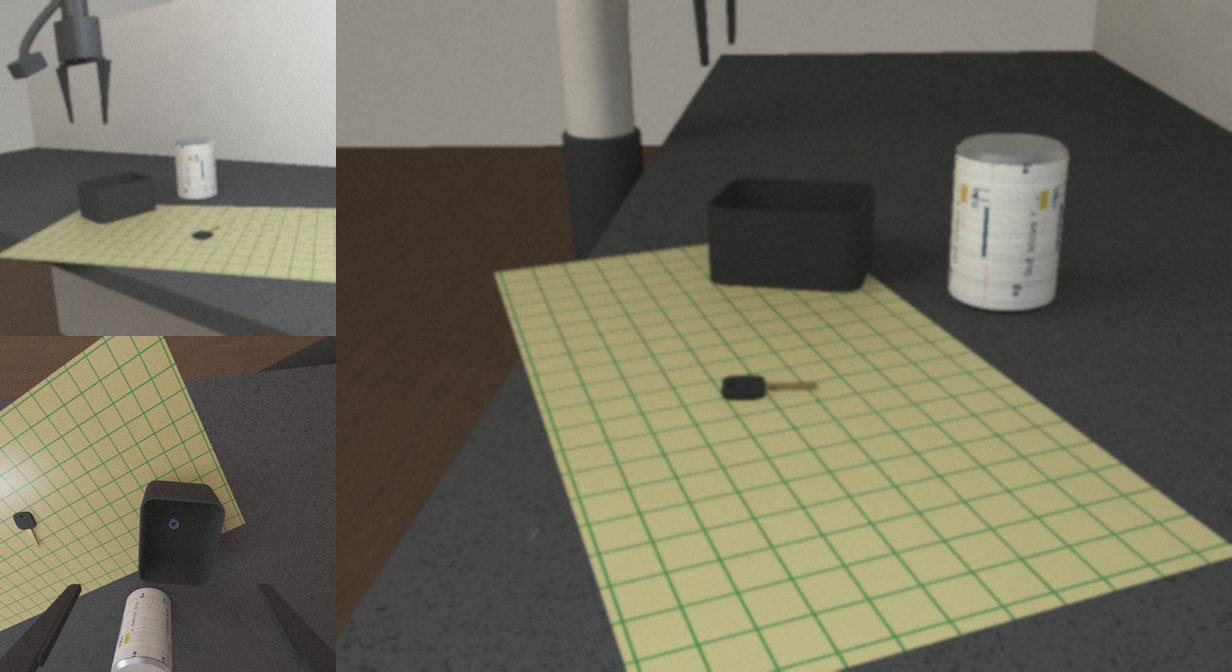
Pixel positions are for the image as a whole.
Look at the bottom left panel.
The camera is separated from the nut @ 172,525 by 27.2 centimeters.
Measured point to point, the key @ 26,523 and the can @ 144,633 are 21.6 centimeters apart.
The distance from the camera to the key @ 26,523 is 27.4 centimeters.
Looking at the can @ 144,633 and the spot at pixel 156,379, the one further back is the can @ 144,633.
The Euclidean distance from the nut @ 172,525 to the bin @ 184,543 measures 3.6 centimeters.
By my estimate, the bin @ 184,543 is 28.8 centimeters from the camera.
